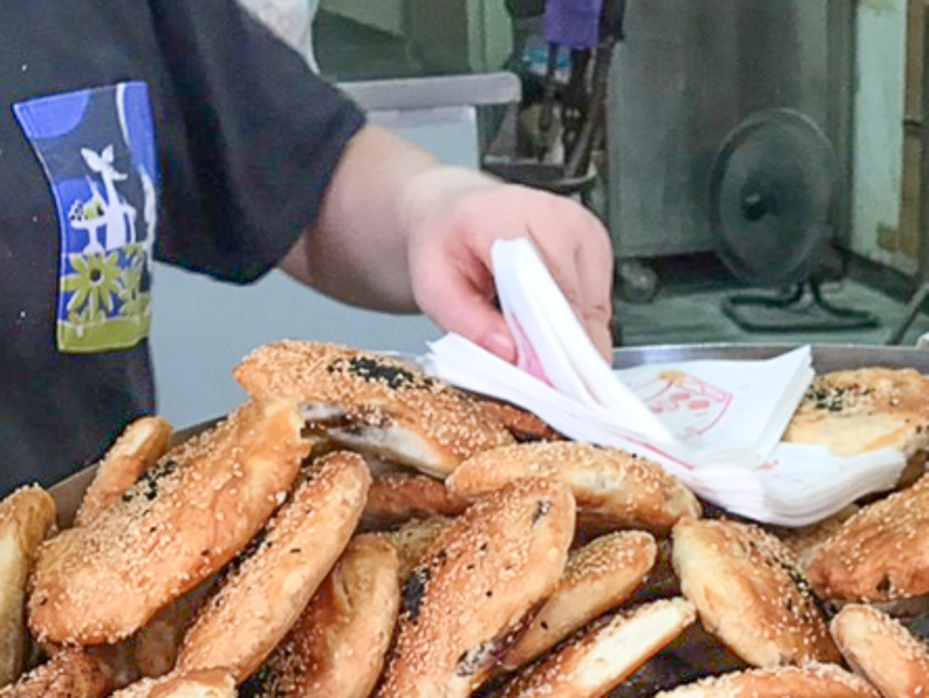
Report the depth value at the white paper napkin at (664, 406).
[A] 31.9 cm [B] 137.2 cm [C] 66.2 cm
B
